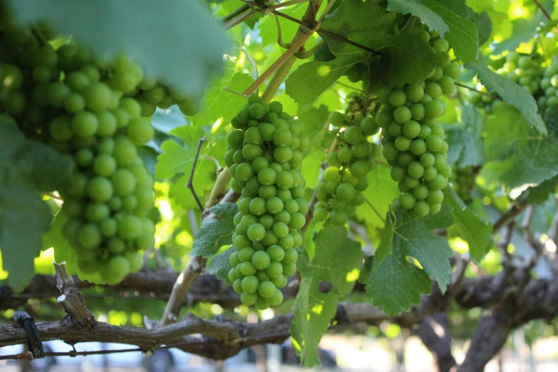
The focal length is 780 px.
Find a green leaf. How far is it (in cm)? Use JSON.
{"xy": [309, 295], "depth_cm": 75.5}
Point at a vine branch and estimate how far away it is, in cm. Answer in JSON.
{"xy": [192, 173], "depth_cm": 73.6}
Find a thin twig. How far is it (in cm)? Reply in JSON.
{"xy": [328, 33], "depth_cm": 60.7}
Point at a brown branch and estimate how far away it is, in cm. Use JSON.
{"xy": [188, 275], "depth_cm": 74.0}
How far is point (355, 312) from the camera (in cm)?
96.9
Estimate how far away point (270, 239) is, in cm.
53.0
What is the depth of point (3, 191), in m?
0.433
